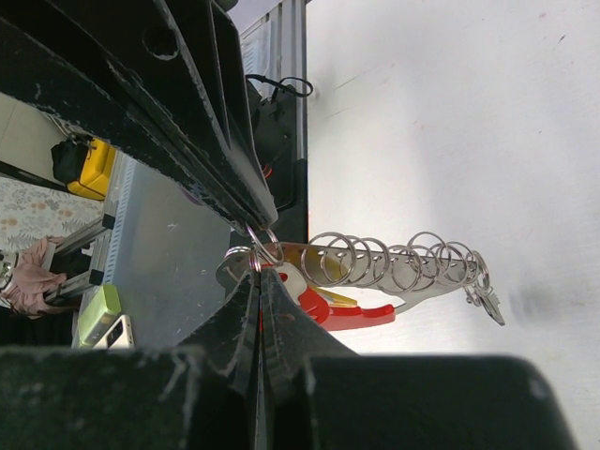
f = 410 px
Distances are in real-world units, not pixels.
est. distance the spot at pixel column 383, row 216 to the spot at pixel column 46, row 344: 94.9 centimetres.
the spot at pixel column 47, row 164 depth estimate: 250.0 centimetres.
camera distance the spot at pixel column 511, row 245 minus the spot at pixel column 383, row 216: -8.4 centimetres.
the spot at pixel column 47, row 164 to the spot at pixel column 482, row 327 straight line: 285.9 centimetres.
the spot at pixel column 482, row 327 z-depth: 32.3 centimetres.
